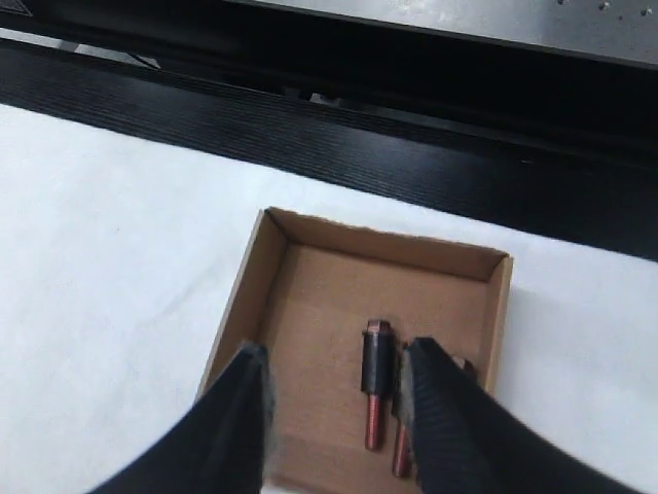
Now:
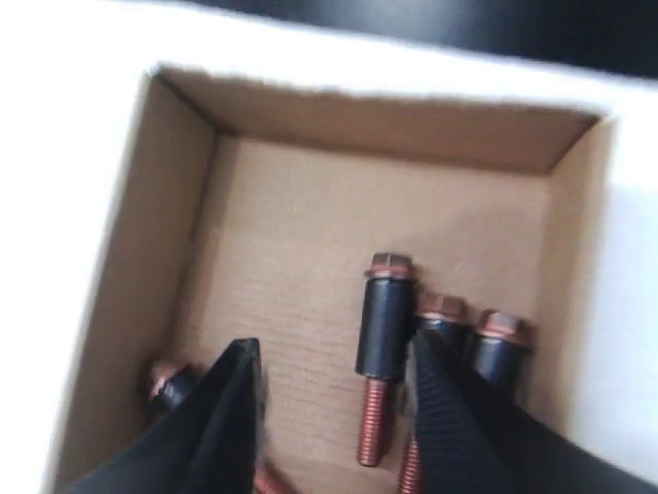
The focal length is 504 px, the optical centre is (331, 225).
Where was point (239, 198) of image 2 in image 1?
[298, 281]
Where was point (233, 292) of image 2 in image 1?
[292, 339]
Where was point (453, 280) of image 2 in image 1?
hidden
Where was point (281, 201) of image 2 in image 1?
[324, 284]
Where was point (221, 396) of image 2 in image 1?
on the gripper
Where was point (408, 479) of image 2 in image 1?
[396, 453]
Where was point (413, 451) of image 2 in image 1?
[400, 436]
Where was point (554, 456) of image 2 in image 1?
on the gripper
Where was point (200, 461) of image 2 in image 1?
on the gripper
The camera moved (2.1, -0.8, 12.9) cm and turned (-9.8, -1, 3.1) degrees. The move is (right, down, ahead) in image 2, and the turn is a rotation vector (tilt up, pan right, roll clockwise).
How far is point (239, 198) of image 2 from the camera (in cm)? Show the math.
Same point in image 1: (298, 281)
Lens distortion: small
Without the rotation = (298, 281) rotated by (9.8, 1, -3.1) degrees = (308, 196)
Shift in x = 308 - 239 = 69 px
Pixels from centre = 308 - 331 = -23 px
Depth = (focal length * move right - pixels from centre * move ahead) / shift = (504 * 2.1 - (-23) * 12.9) / 69 = (1058.4 - (-296.7)) / 69 = 1355.1 / 69 = 19.6 cm
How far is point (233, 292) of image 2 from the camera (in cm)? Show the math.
Same point in image 1: (292, 339)
Lens distortion: small
Without the rotation = (292, 339) rotated by (9.8, 1, -3.1) degrees = (305, 253)
Shift in x = 305 - 233 = 72 px
Pixels from centre = 305 - 331 = -26 px
Depth = (focal length * move right - pixels from centre * move ahead) / shift = (504 * 2.1 - (-26) * 12.9) / 72 = (1058.4 - (-335.4)) / 72 = 1393.8 / 72 = 19.4 cm
